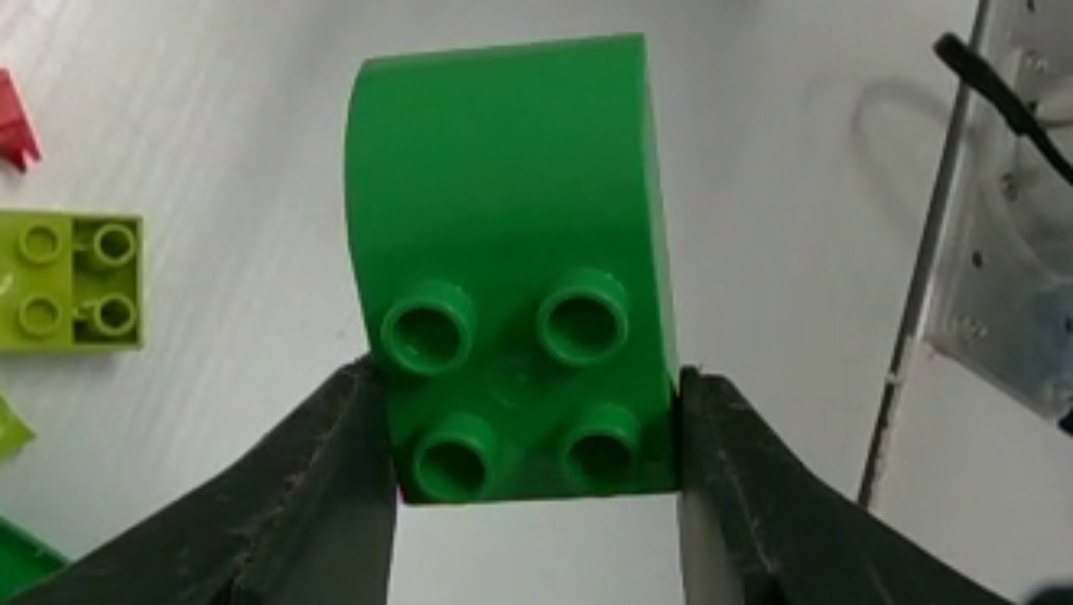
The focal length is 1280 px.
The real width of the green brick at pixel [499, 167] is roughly 3.2 centimeters.
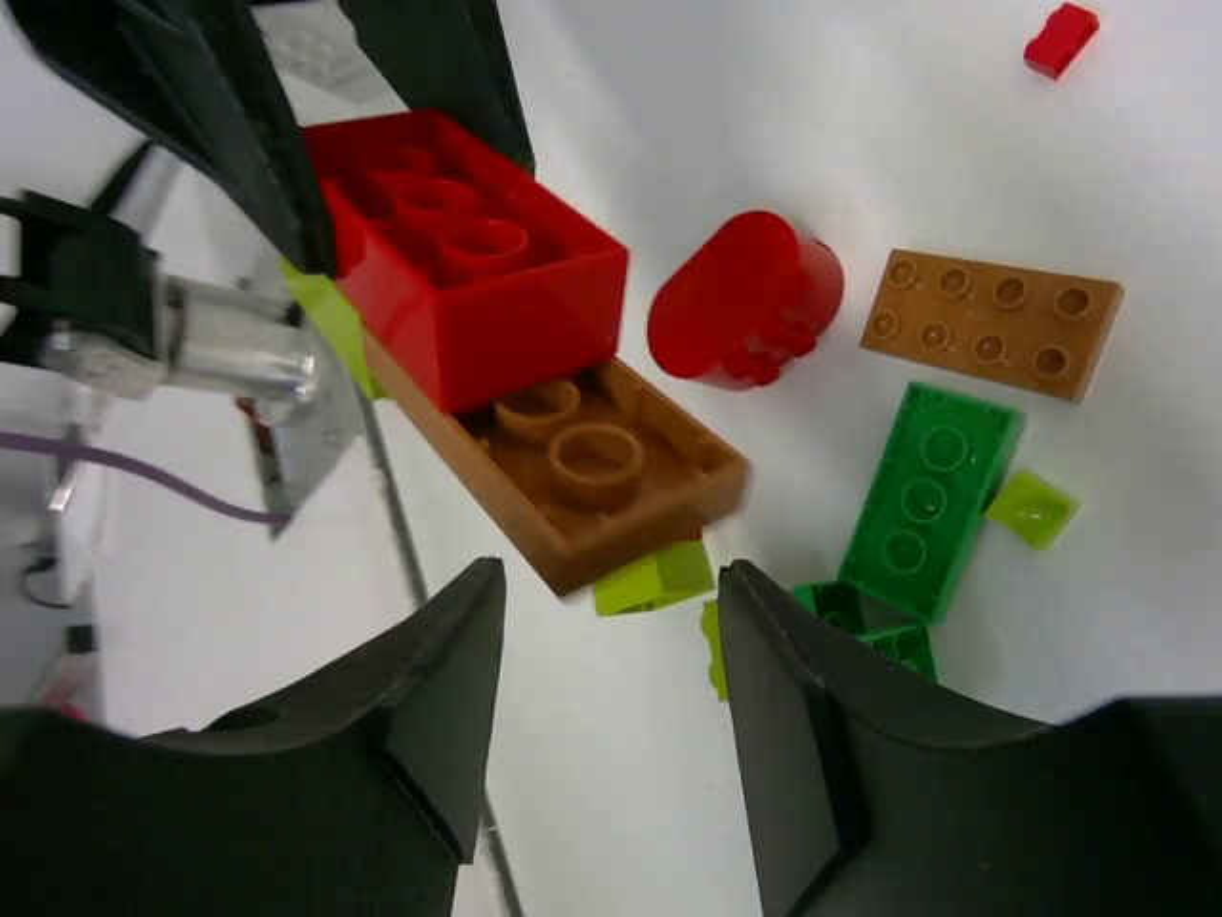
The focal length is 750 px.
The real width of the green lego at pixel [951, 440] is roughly 3.2 centimeters.
